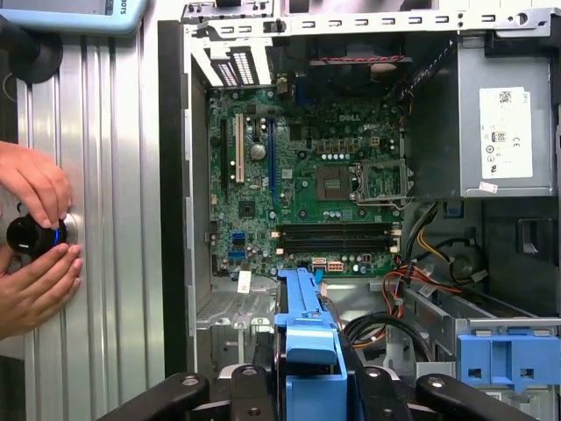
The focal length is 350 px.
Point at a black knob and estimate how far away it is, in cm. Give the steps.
Position in the image: (28, 239)
Opposite edges: (32, 258), (39, 224)
Size in the image = sqrt((39 - 32)^2 + (258 - 224)^2) = 35 px
Real size: about 4.4 cm
Depth = focal length * real size / size in the image = 350 * 4.4 / 35 = 44.0 cm
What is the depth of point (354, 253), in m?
0.440
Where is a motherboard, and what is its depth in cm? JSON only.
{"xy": [307, 173], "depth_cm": 44.3}
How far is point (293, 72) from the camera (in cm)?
39.9
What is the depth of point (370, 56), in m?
0.295
